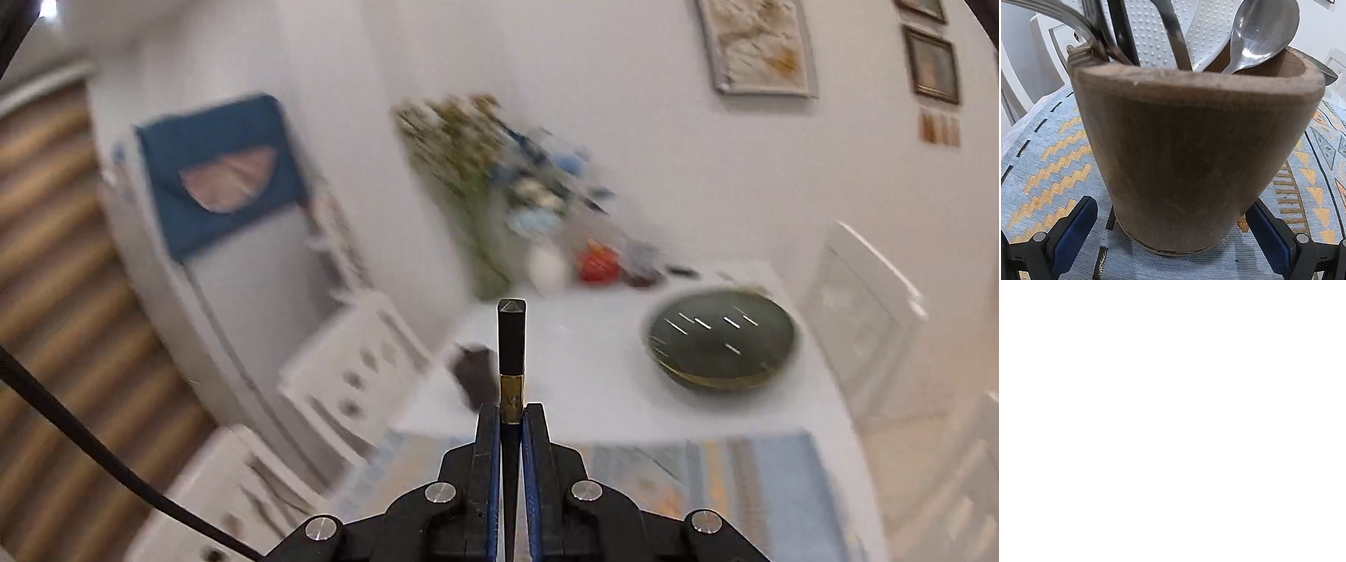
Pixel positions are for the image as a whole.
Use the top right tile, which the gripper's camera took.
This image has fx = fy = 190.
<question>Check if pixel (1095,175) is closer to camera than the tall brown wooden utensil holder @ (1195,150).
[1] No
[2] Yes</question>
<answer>1</answer>
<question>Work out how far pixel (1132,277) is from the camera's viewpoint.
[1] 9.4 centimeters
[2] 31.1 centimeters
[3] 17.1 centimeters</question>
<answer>1</answer>
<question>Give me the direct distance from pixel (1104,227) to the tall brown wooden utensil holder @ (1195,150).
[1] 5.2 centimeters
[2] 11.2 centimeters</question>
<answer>2</answer>
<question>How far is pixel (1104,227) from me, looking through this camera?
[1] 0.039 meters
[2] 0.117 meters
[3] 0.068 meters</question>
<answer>2</answer>
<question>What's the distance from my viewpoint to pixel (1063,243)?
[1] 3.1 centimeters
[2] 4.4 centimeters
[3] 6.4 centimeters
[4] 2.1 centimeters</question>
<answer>3</answer>
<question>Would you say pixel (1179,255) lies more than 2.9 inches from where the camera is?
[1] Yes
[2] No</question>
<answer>1</answer>
